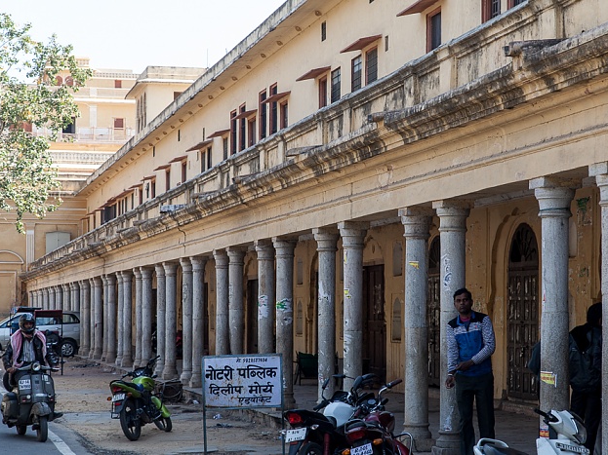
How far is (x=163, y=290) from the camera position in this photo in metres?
31.5

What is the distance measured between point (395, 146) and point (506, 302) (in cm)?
533

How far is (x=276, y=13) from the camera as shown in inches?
945

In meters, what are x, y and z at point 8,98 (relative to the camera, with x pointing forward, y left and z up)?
(46.17, 11.96, 5.21)

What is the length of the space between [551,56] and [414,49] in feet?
26.3

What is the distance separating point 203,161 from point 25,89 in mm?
16747

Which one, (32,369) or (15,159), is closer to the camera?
(32,369)

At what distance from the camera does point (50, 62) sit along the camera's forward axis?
45996 millimetres

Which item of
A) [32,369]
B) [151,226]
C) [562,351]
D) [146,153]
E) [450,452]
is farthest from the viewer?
[146,153]

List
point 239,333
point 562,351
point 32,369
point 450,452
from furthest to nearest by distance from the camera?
point 239,333, point 32,369, point 450,452, point 562,351

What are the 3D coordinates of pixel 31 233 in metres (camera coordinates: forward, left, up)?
(67.00, 15.98, -0.34)

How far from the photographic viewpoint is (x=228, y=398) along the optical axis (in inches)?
591

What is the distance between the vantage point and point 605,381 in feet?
33.4

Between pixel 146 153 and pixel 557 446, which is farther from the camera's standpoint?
pixel 146 153

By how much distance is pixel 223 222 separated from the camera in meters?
23.9

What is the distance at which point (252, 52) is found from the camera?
2627 centimetres

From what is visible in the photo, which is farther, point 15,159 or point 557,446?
point 15,159

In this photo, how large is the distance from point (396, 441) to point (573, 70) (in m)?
4.15

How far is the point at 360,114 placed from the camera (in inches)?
636

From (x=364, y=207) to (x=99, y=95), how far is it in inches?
2581

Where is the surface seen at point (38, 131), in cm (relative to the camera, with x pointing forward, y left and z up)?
(7790, 1812, 659)

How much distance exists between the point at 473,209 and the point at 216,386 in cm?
633

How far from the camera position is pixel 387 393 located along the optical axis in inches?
896
